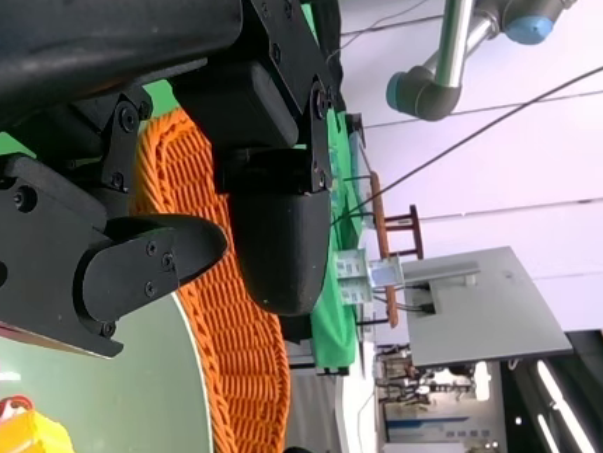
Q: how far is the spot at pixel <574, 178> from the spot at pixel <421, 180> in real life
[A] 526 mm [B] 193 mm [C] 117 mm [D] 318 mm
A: A
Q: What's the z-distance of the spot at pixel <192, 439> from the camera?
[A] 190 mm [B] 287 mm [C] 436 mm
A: B
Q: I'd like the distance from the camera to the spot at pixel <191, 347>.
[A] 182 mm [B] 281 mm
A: B
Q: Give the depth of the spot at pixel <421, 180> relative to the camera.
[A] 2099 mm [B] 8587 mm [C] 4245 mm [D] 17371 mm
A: A
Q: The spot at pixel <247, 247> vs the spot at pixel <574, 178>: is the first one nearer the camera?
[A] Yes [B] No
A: A
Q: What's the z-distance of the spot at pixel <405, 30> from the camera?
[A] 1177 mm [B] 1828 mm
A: B
